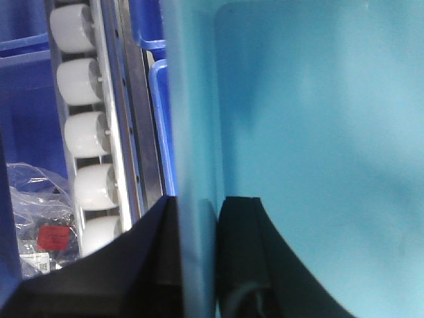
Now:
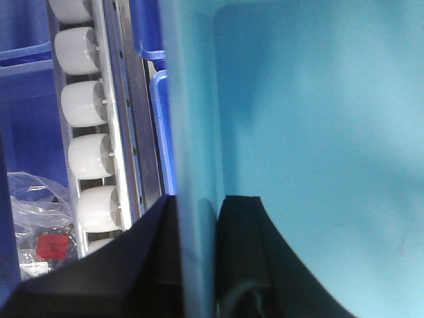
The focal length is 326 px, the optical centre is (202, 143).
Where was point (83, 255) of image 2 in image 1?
[80, 244]
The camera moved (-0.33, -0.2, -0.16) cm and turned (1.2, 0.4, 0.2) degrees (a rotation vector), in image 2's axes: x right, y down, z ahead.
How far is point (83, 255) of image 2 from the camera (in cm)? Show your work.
Match in image 1: (80, 244)
Lens distortion: small
Corrected for the turn = (80, 244) rotated by (-1.2, -0.4, -0.2) degrees = (77, 252)
Shift in x = 77 - 83 = -6 px, too small to triangulate
Depth by eye ~ 21.6 cm
